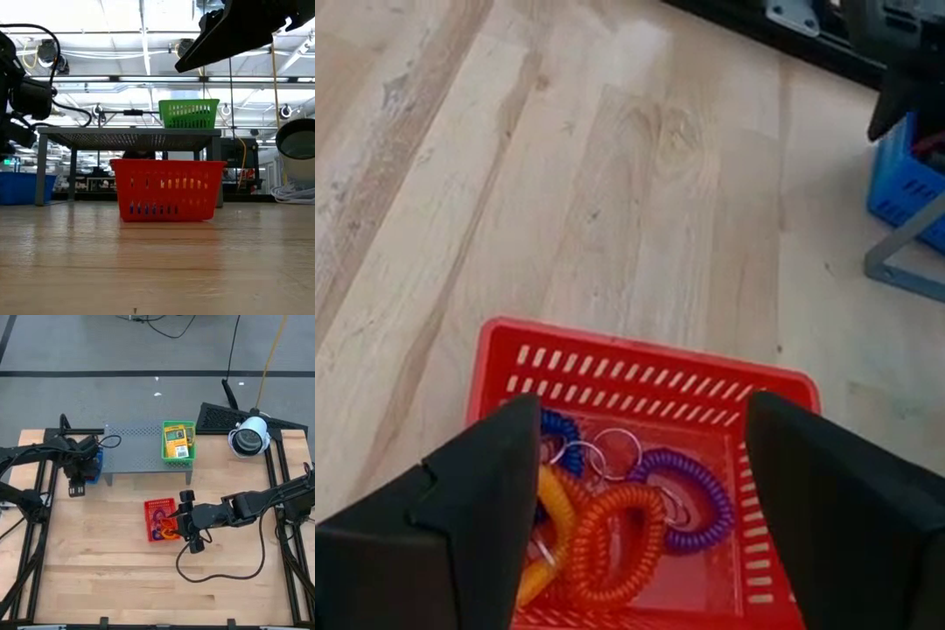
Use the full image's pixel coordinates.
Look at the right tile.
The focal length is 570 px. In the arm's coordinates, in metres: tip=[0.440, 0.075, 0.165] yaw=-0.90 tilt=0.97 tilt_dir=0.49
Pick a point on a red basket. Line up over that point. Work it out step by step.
Red basket: pixel (636, 379)
Where the gripper would land: (515, 564)
Gap right in the picture ≈ 0.043 m
Gap up in the picture ≈ 0.074 m
Picture right, in the arm's axes = (cos(yaw), sin(yaw)) = (cos(-0.90), sin(-0.90)) = (0.622, -0.783)
Picture up, in the arm's axes = (-sin(yaw), cos(yaw)) = (0.783, 0.622)
Move = gap right × picture right + gap up × picture up = 0.043 × (0.622, -0.783) + 0.074 × (0.783, 0.622) = (0.085, 0.012) m
Goal = tip + move = (0.440, 0.075) + (0.085, 0.012) = (0.525, 0.087) m
Distance to move = √(0.085² + 0.012²) = 0.086 m
Already lined up (within 0.02 m)? 0.086 ≥ 0.02, so no
